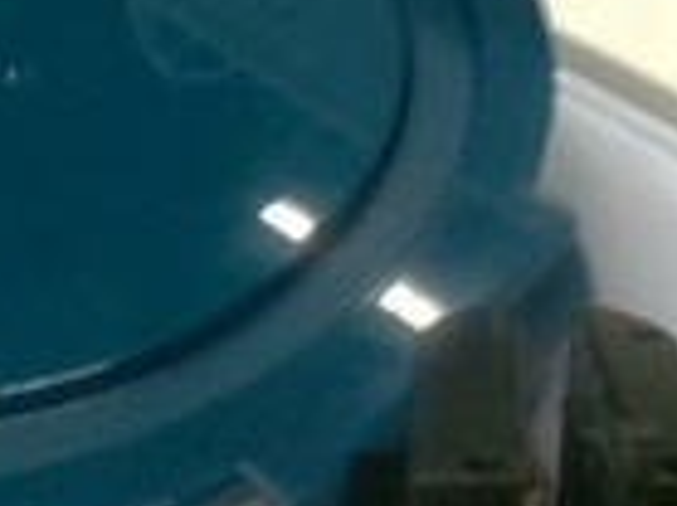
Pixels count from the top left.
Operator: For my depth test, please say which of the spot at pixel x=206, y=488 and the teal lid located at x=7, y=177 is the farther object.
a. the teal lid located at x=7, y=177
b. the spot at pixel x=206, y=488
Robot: a. the teal lid located at x=7, y=177
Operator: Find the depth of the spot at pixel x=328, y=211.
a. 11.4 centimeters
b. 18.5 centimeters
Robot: a. 11.4 centimeters
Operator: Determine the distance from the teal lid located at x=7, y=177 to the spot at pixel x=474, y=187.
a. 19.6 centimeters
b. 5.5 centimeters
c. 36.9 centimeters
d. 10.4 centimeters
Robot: b. 5.5 centimeters
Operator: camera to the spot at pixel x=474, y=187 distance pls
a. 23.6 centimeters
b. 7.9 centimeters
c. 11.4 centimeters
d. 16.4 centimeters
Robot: c. 11.4 centimeters
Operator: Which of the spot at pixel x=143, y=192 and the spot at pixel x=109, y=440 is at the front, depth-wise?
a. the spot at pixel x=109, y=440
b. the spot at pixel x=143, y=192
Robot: a. the spot at pixel x=109, y=440
